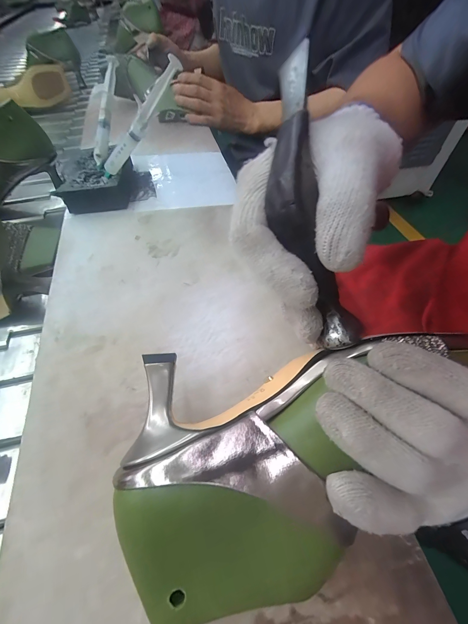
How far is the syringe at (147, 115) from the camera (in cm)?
30.7
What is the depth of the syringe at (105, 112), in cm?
36.1
